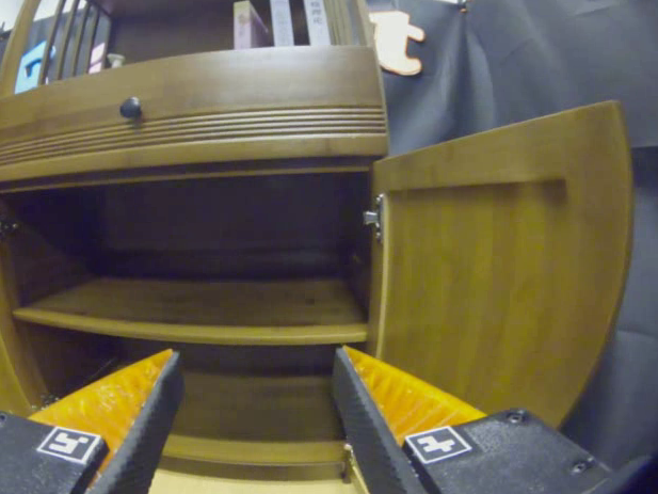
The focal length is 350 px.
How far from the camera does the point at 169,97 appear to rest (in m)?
0.322

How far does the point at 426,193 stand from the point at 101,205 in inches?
24.15

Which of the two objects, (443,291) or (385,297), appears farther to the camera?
(385,297)

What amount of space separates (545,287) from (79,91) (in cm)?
51.2

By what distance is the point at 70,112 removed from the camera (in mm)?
305

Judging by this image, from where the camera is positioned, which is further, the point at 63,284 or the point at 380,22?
the point at 380,22

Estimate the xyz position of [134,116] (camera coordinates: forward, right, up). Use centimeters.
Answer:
(31.2, -21.2, 16.6)

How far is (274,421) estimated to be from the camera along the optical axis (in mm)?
559

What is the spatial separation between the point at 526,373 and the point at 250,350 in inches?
26.57

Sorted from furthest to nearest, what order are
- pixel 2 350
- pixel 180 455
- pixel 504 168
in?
1. pixel 180 455
2. pixel 2 350
3. pixel 504 168

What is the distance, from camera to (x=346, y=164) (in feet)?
1.182

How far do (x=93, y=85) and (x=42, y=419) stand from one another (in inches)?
16.97

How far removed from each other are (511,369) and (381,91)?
0.335 metres

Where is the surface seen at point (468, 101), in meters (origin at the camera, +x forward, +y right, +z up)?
(0.977, 0.490, 0.518)

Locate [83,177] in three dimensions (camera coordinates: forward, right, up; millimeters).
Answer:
(324, -289, 92)

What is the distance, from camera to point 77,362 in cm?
50.9

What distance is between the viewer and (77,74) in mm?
511

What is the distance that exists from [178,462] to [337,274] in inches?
21.14

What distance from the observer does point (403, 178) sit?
0.305m

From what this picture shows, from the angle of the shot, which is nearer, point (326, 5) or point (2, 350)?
point (2, 350)

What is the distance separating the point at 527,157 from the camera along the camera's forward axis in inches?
6.11

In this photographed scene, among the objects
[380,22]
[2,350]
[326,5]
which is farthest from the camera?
[380,22]

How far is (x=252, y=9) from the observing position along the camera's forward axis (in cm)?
56.0
